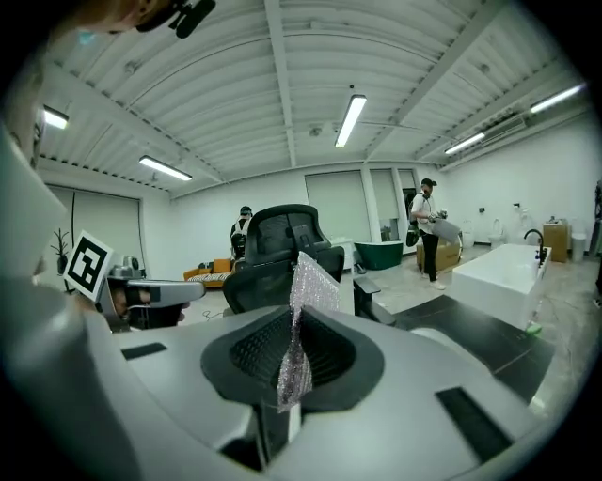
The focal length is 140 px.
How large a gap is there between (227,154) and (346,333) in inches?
135.75

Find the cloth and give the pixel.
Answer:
(309, 281)

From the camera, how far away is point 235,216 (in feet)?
11.738

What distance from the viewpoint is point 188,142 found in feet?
6.021

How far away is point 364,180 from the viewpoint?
356.9cm

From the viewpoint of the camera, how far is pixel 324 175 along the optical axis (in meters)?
3.624

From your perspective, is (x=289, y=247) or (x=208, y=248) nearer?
(x=289, y=247)

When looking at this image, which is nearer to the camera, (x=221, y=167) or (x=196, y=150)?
(x=196, y=150)

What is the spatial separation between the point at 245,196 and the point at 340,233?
2725 mm

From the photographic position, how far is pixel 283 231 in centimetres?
48.8

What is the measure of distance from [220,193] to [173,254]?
2.360 m

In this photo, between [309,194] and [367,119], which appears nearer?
[367,119]

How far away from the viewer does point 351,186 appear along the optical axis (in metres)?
3.650

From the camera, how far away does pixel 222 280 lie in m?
3.000

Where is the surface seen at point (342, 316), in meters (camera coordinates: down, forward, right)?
(0.054, 0.087, 0.030)

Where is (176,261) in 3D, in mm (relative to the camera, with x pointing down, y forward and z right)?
(747, 3528, -3747)

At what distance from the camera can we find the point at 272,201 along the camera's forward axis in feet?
11.699

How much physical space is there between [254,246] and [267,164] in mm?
3517
